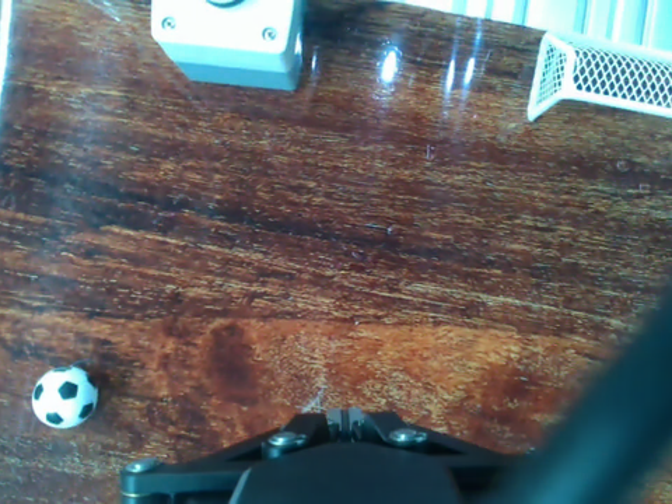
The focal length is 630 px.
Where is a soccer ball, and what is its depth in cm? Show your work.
Pixel: (65, 392)
Endpoints: (65, 367), (65, 427)
Apparent span = 427 − 367 = 60 px
Actual span ≈ 3.4 cm
Distance = focal length × actual span ÷ apparent span = 630 × 3.4 ÷ 60 = 35.7 cm
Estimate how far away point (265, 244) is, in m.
0.404
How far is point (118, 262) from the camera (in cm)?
40.2
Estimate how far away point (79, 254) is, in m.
0.401
